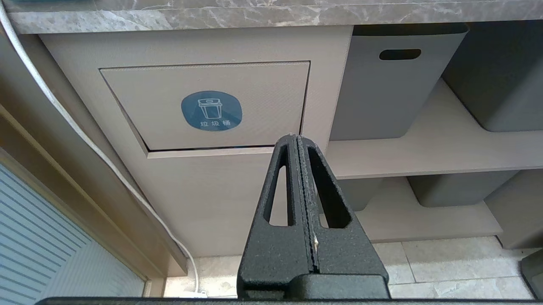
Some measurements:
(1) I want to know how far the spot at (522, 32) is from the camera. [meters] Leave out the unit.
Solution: 0.615
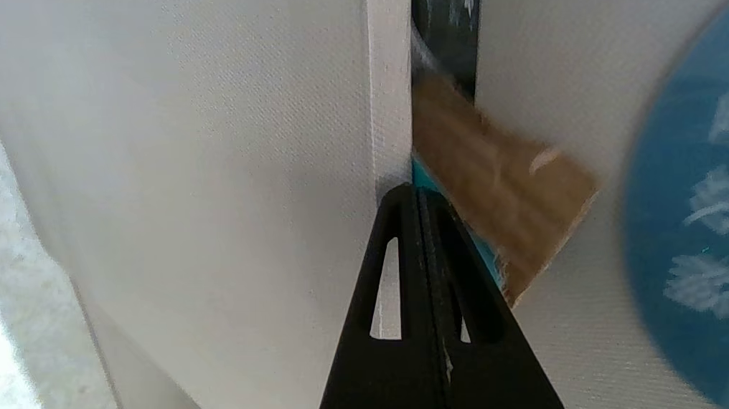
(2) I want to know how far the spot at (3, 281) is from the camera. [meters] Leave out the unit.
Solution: 0.542
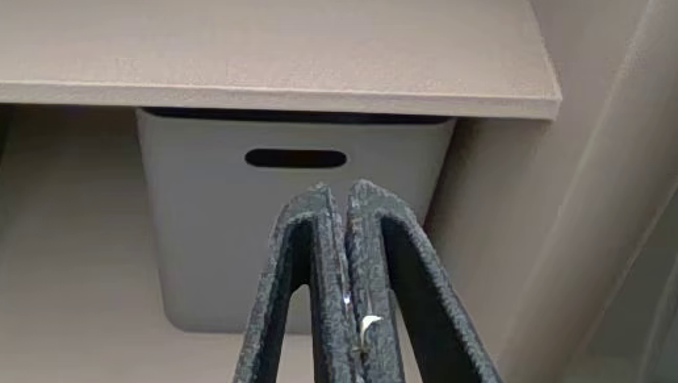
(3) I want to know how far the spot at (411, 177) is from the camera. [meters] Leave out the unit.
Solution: 0.685
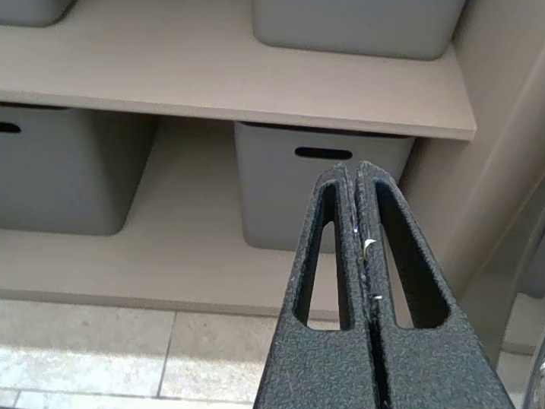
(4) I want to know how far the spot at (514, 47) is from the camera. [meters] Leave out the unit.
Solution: 0.413
